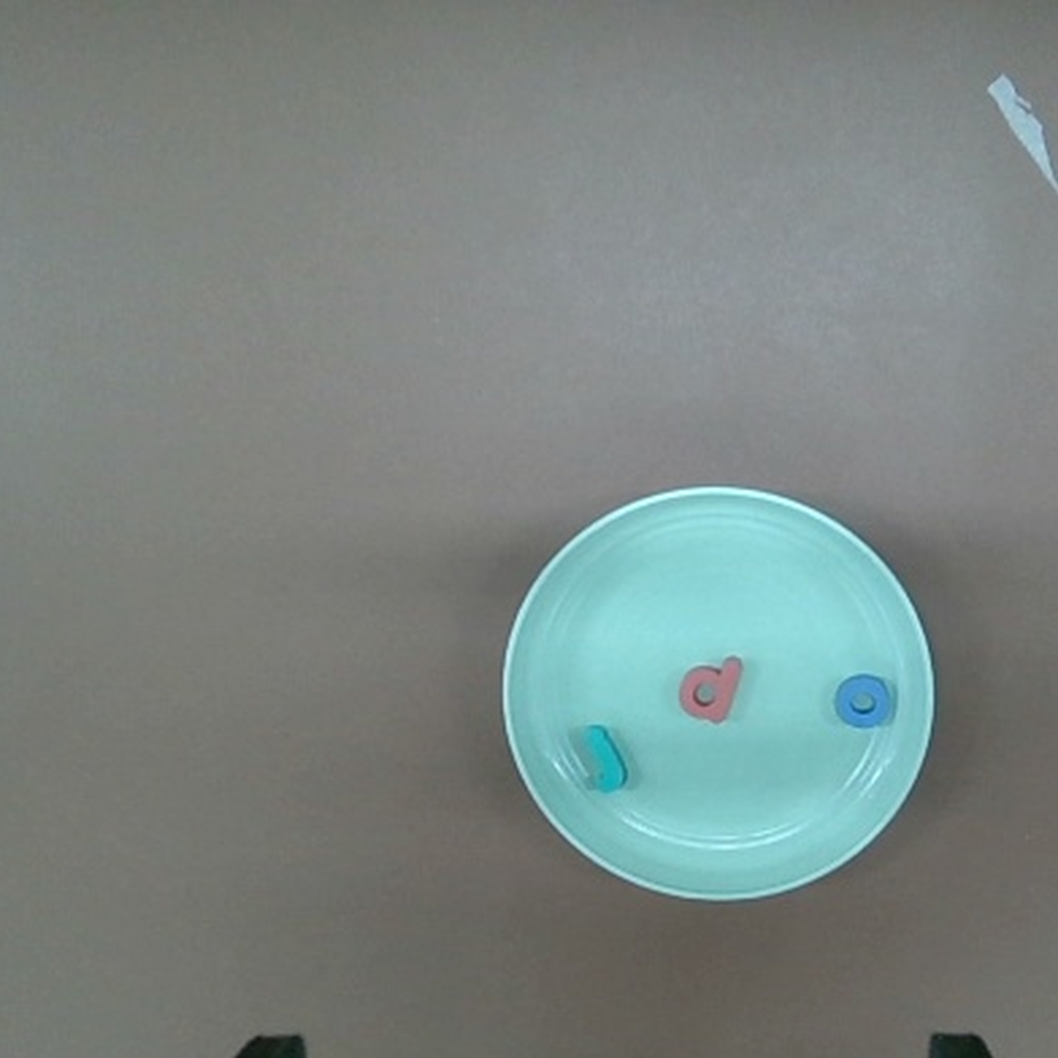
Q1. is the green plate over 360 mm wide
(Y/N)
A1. N

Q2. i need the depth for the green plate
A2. 510 mm

